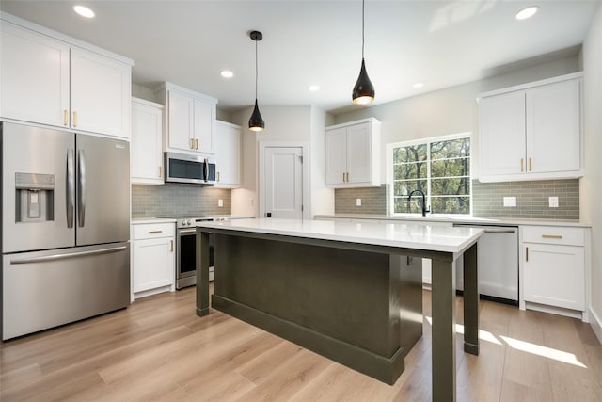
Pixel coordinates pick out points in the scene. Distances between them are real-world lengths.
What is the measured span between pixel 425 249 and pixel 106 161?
9.91ft

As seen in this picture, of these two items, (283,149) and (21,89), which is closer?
(21,89)

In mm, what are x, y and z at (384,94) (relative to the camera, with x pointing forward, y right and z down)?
(4164, 1214, -1550)

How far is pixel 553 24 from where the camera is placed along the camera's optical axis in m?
2.54

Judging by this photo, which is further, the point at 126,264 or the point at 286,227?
the point at 126,264

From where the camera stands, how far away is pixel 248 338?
2.33 meters

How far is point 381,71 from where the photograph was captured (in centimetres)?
343

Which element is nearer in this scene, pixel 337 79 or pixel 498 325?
pixel 498 325

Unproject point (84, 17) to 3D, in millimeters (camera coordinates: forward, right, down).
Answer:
(2443, -1856, -1570)

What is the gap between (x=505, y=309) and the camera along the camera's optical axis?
2963 mm

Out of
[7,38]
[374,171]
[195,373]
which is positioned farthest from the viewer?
[374,171]

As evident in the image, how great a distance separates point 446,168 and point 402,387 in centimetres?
322

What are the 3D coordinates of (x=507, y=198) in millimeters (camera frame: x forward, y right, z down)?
(3484, 2520, -34)

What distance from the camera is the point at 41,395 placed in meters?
1.66

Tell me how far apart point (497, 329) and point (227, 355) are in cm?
229

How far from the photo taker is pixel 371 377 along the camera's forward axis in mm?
1797

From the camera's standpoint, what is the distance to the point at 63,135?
2.58m

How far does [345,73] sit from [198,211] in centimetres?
299

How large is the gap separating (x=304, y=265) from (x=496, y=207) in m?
2.80

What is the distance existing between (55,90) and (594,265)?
5.07m

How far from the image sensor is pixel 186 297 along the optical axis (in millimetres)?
3377

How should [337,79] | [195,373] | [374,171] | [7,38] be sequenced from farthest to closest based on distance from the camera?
[374,171]
[337,79]
[7,38]
[195,373]

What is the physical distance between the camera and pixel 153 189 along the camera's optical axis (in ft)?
13.2
